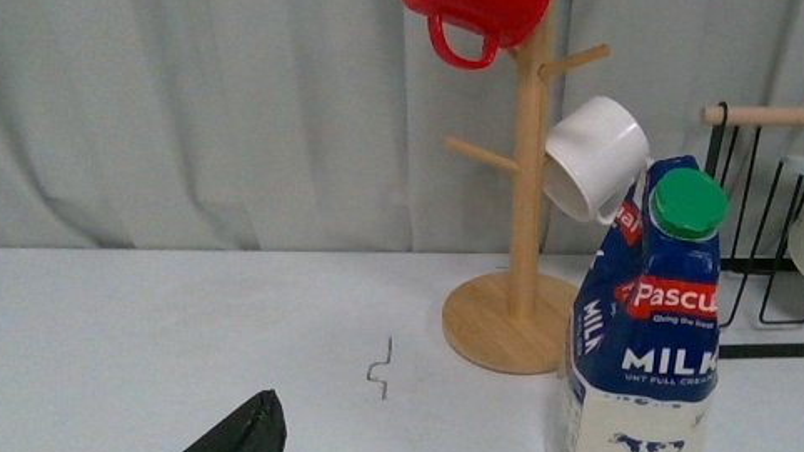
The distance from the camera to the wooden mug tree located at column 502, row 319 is 53.3 centimeters.
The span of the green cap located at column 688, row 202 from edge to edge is 3.1 centimeters.
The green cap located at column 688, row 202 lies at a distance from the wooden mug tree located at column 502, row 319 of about 27.0 centimeters.
